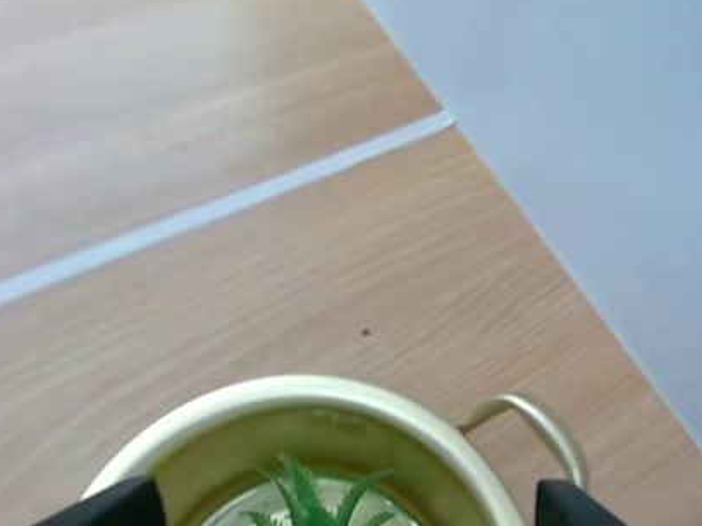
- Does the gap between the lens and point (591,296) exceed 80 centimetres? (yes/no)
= No.
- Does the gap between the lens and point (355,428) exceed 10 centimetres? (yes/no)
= Yes.
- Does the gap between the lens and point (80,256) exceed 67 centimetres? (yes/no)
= No.
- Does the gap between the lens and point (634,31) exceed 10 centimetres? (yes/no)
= Yes.
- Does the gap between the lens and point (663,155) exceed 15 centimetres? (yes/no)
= Yes.
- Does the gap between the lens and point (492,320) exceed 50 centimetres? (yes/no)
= No.
